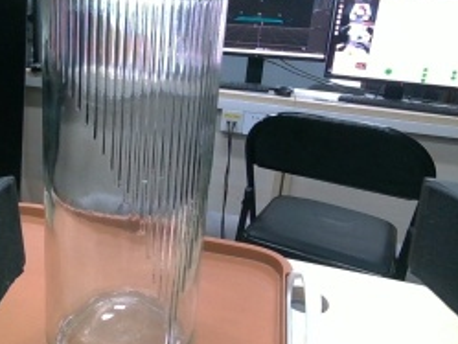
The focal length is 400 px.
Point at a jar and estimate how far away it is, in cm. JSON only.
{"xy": [131, 173], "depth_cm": 15.8}
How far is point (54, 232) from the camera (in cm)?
17.6
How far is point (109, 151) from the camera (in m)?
0.155
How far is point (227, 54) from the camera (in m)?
1.788
